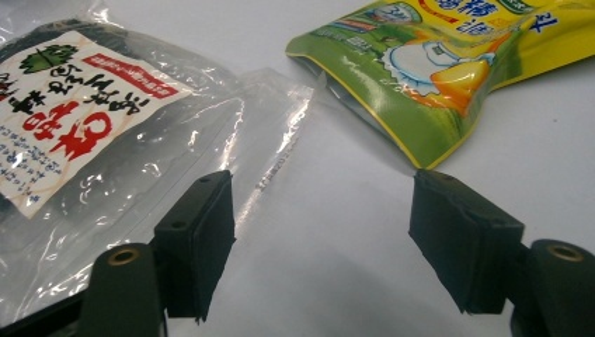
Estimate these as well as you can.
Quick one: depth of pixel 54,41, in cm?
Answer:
20.8
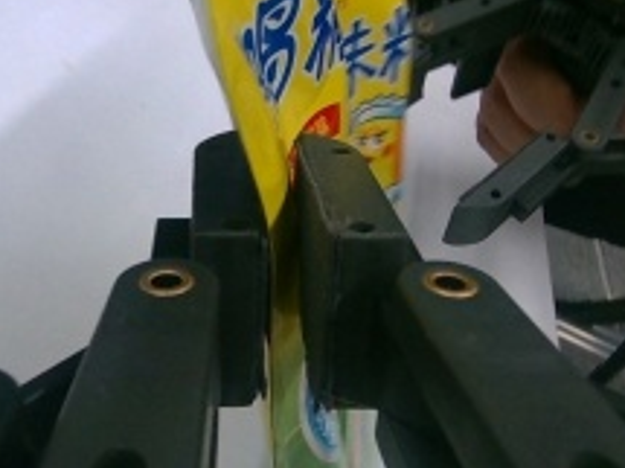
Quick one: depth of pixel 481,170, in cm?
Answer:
37.4
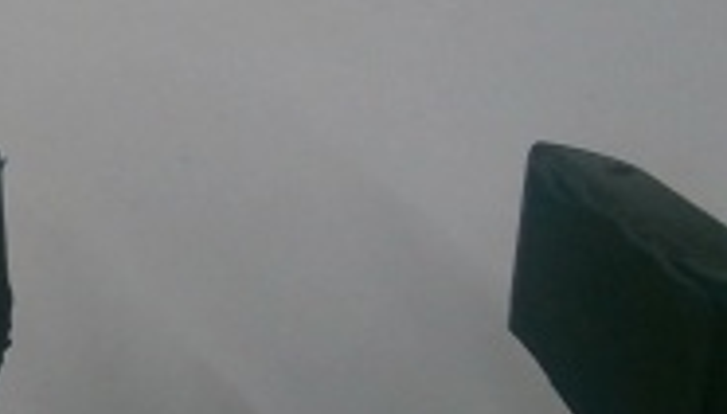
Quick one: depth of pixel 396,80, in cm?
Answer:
19.0
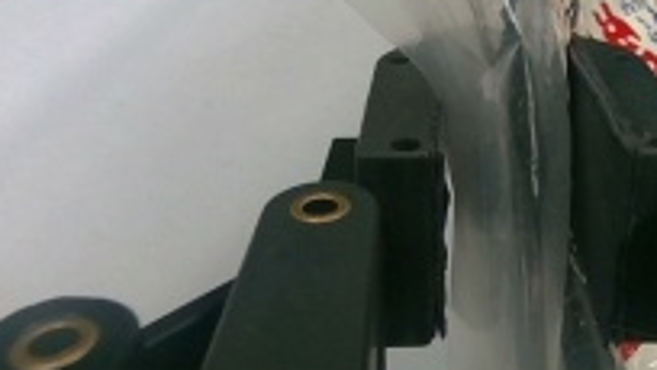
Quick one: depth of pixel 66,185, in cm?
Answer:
21.3
